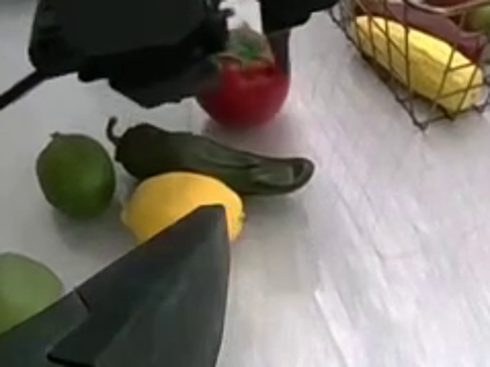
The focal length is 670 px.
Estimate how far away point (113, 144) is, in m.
0.474
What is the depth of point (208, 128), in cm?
48.9
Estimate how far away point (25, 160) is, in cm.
46.1
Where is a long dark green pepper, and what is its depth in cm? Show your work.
Pixel: (216, 160)
Edge pixels: (114, 148), (309, 175)
Size in pixels = sqrt((309 - 114)^2 + (175 - 148)^2) = 197 px
Physical size ≈ 12.7 cm
Depth = focal length * physical size / size in pixels = 670 * 12.7 / 197 = 43.2 cm
